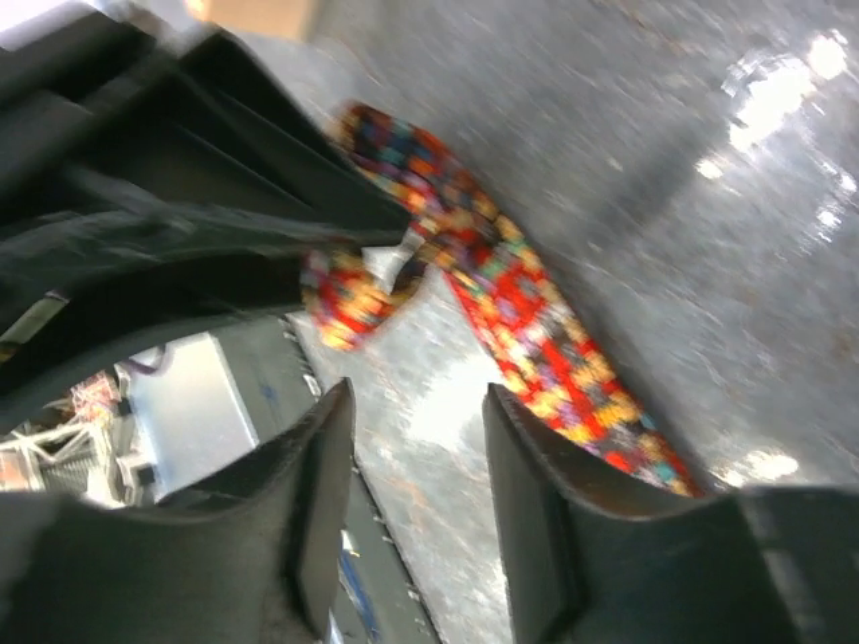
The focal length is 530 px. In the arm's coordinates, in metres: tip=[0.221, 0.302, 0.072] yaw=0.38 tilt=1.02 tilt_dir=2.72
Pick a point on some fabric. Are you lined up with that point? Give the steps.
Fabric: at (553, 365)
Going straight down, the gripper lands at: (527, 363)
Error right in the image ≈ 0.012 m
Error up in the image ≈ 0.002 m
Image right, in the arm's axes = (cos(yaw), sin(yaw)) = (cos(0.38), sin(0.38)) = (0.929, 0.371)
Image up, in the arm's axes = (-sin(yaw), cos(yaw)) = (-0.371, 0.929)
Move = error right × image right + error up × image up = 0.012 × (0.929, 0.371) + 0.002 × (-0.371, 0.929) = (0.010, 0.006) m
Target = tip + move = (0.221, 0.302) + (0.010, 0.006) = (0.231, 0.308) m
Length of the move = √(0.010² + 0.006²) = 0.012 m
Lined up (within 0.02 m)? 0.012 < 0.02, so yes
